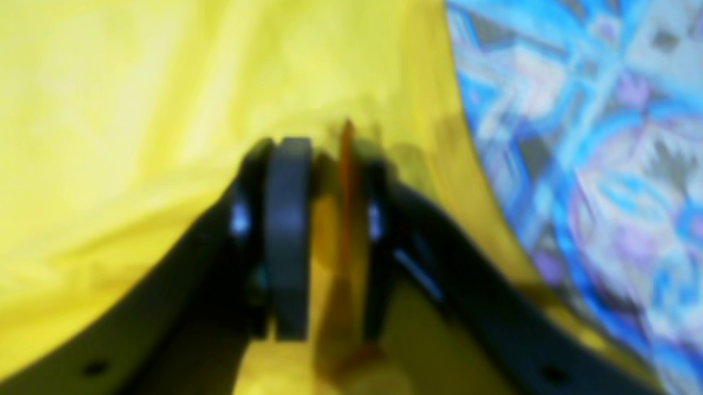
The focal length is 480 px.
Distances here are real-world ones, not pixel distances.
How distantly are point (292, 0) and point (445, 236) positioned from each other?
0.150 metres

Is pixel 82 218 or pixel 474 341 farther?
pixel 82 218

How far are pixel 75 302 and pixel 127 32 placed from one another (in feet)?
0.380

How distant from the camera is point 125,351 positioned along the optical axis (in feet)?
0.194

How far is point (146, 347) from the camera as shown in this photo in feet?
0.197

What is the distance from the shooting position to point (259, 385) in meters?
0.154

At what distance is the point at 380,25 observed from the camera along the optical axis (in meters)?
0.190

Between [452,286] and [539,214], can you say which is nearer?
[452,286]

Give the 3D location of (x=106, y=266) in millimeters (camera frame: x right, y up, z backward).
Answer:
(-92, -26, -171)

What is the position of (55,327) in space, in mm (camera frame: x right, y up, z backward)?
(-109, -48, -167)

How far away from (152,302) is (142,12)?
0.179 meters

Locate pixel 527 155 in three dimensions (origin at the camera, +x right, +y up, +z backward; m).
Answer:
(0.061, 0.015, -0.169)

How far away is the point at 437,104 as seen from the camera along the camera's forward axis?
17.8 cm

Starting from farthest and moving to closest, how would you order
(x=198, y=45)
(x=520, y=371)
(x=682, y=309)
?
(x=198, y=45) > (x=682, y=309) > (x=520, y=371)

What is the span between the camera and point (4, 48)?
8.07 inches

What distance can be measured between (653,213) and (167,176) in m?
0.170

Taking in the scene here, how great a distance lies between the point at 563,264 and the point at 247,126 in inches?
4.82

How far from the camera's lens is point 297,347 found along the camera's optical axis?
157 millimetres

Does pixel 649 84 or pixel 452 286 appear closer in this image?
pixel 452 286

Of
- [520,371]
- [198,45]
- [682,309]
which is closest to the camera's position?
[520,371]

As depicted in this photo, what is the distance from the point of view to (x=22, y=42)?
205 millimetres

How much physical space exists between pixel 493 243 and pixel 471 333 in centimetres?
10.1

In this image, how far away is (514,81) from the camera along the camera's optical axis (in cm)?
17.8
